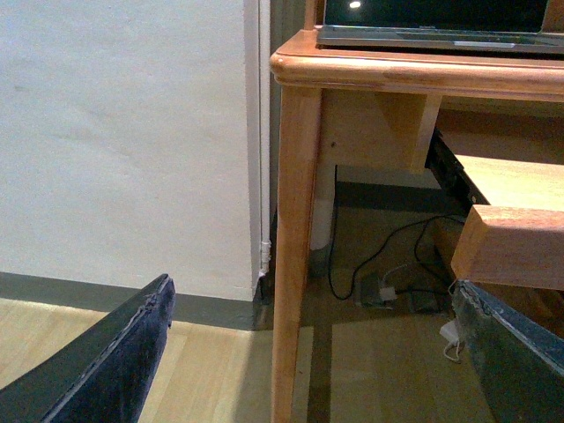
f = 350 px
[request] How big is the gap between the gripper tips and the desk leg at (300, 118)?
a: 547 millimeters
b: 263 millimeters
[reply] b: 263 millimeters
